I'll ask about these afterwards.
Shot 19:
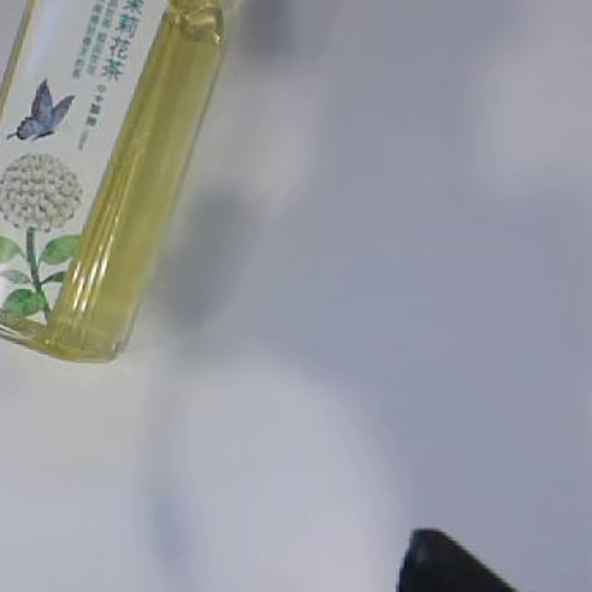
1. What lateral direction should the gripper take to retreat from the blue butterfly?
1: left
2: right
2
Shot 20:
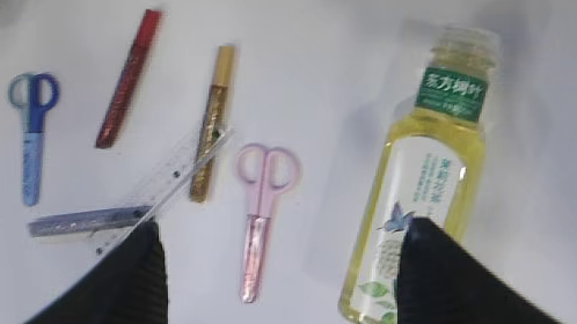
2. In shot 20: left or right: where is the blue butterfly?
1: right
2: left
1
